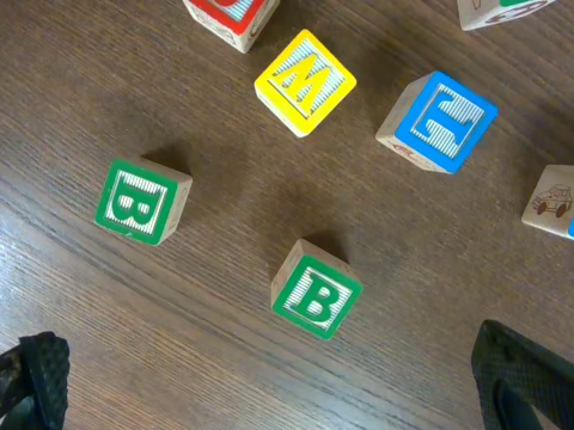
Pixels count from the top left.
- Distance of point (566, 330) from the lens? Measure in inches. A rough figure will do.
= 8
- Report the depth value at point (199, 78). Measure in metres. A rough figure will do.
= 0.18
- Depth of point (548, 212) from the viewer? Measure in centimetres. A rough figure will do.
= 18
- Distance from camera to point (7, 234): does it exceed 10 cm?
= Yes
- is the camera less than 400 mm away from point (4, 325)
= Yes
